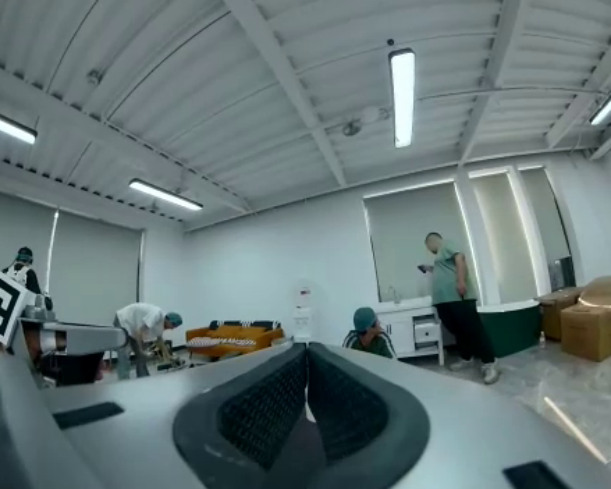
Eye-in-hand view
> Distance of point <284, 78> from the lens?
139.3 cm
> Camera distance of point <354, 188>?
348.9 cm
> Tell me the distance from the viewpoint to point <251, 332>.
333.0 cm
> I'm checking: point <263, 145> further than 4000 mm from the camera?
no
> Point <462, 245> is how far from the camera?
279.3 cm
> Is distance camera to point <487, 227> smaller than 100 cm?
no
